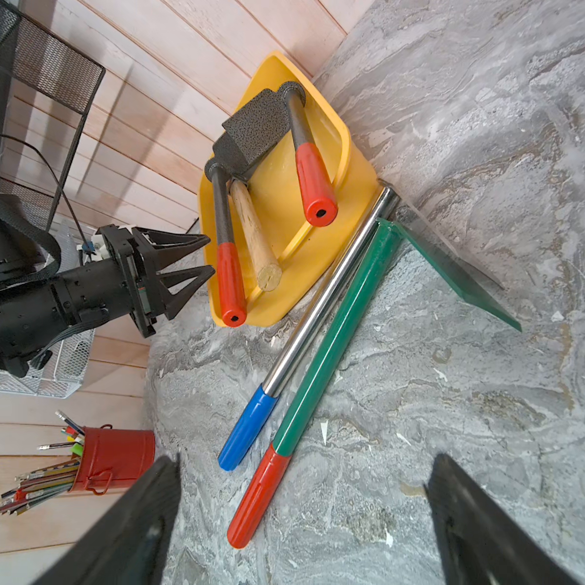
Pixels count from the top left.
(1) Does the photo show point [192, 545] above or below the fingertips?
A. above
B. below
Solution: B
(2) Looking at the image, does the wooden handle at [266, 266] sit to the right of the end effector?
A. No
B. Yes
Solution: A
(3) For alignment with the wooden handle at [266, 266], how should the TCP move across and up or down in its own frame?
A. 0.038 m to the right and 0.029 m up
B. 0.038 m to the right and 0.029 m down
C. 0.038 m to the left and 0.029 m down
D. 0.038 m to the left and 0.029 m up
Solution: C
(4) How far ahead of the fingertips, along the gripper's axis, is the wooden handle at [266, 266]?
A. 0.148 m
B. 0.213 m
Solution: B
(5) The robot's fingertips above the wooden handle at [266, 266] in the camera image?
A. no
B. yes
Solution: A
